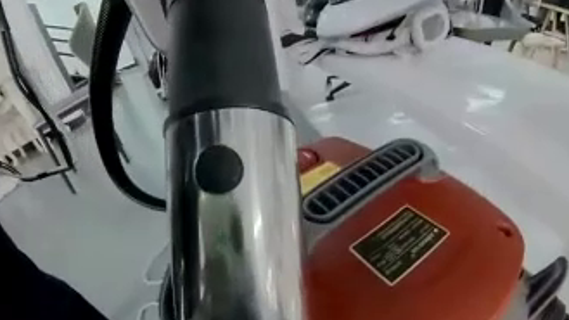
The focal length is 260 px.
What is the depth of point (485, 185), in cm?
34.4
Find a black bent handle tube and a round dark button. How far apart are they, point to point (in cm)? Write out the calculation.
Black bent handle tube: pixel (220, 42), depth ≈ 8.8 cm
Round dark button: pixel (220, 165), depth ≈ 7.8 cm
Gap across the image ≈ 4.8 cm
Depth gap = 8.8 − 7.8 = 1.0 cm
Distance = √(gap across the image² + depth gap²) = √(4.8² + 1.0²) = 4.9 cm
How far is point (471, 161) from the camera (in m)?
0.373
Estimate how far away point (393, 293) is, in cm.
13.8
